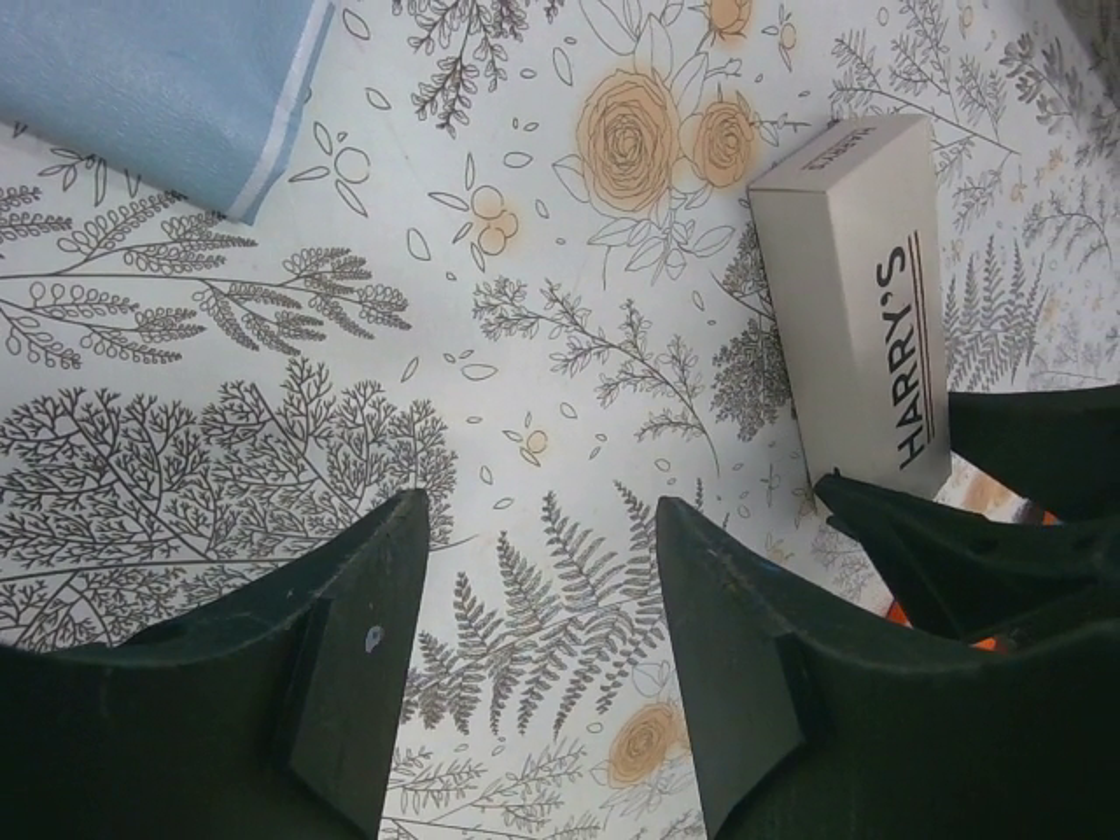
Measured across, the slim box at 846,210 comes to 63 mm.
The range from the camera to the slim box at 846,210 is 217 mm.
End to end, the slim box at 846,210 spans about 136 mm.
